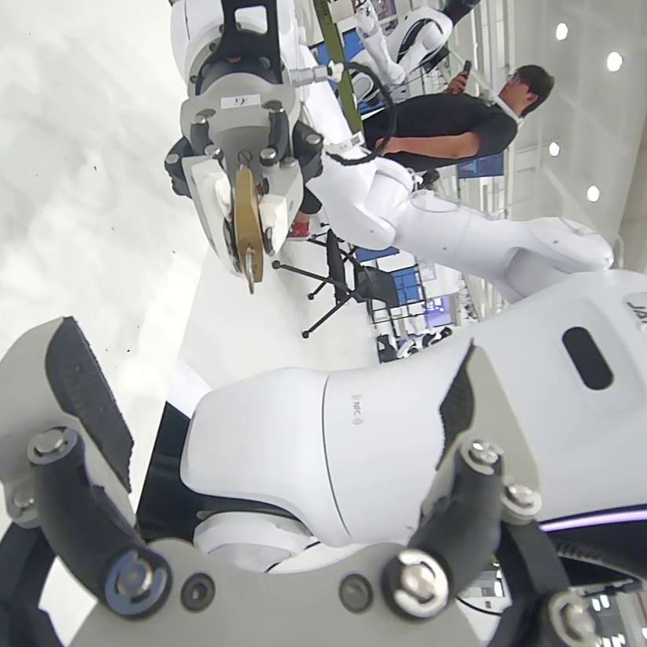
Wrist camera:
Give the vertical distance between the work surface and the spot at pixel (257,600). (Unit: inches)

about 9.0 inches

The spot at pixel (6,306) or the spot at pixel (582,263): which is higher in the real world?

the spot at pixel (582,263)

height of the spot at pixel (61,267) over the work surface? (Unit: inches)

about 0.0 inches

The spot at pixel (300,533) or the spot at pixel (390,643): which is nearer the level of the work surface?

the spot at pixel (300,533)

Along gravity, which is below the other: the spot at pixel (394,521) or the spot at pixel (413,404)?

the spot at pixel (394,521)

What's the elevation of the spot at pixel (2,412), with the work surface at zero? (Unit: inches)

about 7.0 inches

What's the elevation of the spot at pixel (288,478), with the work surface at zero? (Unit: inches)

about 3.7 inches

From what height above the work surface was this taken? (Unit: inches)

about 10.2 inches

